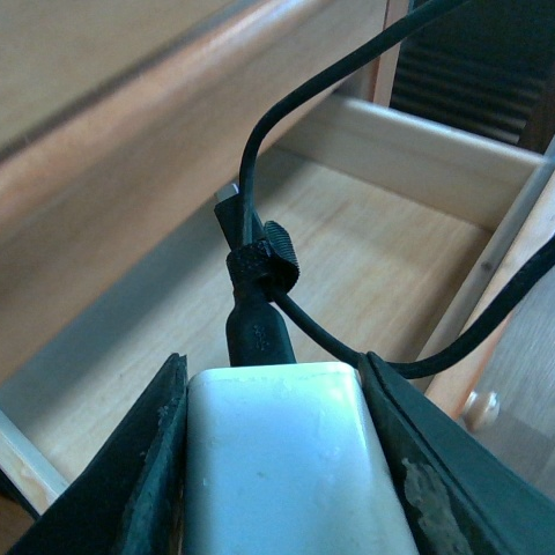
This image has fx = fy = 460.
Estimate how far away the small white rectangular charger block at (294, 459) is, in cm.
7.7
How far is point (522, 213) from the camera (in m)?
0.29
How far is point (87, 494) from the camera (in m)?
0.07
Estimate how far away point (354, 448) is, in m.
0.08
